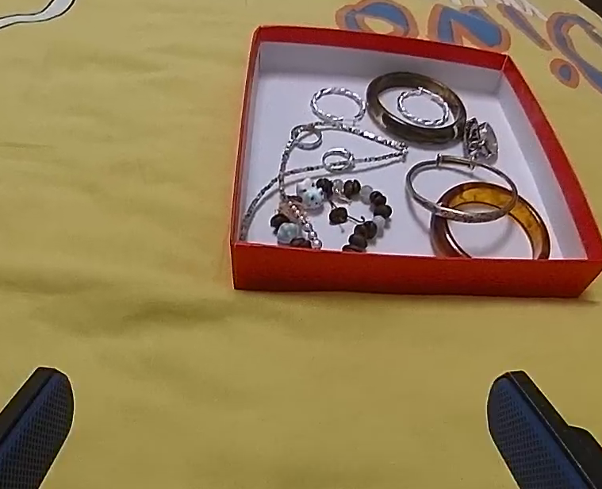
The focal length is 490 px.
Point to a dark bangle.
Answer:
(417,108)

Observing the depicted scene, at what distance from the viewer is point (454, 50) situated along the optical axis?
0.349m

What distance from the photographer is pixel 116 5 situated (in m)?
0.438

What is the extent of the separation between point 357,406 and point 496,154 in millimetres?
210

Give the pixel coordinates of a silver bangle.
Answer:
[461, 183]

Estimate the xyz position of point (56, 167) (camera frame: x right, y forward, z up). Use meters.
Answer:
(-0.160, 0.291, 0.050)

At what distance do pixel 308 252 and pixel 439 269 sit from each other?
6.4 centimetres

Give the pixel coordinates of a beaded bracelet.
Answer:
(354, 211)

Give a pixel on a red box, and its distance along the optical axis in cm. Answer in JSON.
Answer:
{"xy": [409, 276], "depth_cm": 22.9}

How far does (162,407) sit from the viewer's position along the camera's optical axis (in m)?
0.196

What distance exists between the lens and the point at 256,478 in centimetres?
17.6

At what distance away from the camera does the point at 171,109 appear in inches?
12.89

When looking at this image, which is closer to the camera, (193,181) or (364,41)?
(193,181)

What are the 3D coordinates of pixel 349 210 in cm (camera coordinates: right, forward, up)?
(2.8, 27.8, 1.9)

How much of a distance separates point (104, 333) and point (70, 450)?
0.061 m

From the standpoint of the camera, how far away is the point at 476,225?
279 mm

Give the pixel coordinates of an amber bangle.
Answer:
(488, 221)

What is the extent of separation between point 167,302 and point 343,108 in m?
0.190

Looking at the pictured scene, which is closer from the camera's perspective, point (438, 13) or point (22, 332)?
point (22, 332)

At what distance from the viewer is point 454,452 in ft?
0.607

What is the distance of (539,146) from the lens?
12.09 inches
